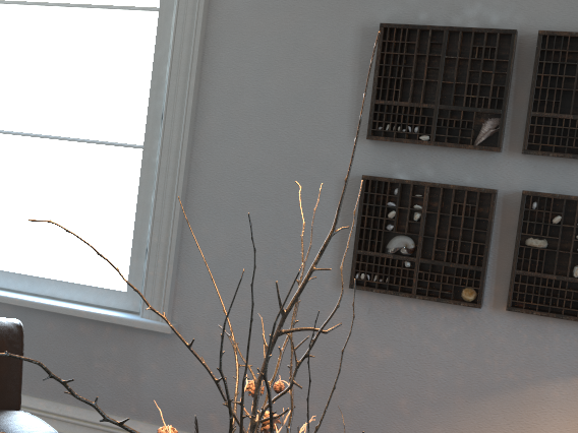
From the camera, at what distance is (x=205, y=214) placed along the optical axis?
139 inches

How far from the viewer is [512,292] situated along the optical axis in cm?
313

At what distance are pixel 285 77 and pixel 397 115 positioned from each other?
18.5 inches

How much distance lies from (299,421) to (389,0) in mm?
1592

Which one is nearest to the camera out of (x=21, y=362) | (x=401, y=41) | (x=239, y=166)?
(x=21, y=362)

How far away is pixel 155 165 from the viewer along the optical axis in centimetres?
363

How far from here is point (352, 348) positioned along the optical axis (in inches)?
132

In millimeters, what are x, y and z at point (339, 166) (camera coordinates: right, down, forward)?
(185, -186, 3373)

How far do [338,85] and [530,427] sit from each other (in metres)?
1.39

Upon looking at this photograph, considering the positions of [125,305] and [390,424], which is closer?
[390,424]

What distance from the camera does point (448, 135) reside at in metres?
3.20

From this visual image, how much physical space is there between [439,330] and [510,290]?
0.30 metres

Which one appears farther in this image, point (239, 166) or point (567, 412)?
point (239, 166)

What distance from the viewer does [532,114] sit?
312 centimetres

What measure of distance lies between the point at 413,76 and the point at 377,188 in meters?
0.41

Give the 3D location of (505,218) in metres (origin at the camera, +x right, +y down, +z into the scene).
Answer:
(0.75, 0.01, 3.20)

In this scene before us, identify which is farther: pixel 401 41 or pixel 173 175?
pixel 173 175

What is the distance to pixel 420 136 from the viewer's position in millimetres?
3236

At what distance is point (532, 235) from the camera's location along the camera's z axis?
10.2ft

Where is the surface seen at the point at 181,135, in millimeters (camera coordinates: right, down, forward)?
(-421, -317, 3527)

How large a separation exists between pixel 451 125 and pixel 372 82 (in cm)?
33

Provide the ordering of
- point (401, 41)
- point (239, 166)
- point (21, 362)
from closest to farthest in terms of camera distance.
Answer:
point (21, 362)
point (401, 41)
point (239, 166)

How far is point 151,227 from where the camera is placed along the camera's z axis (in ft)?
11.7
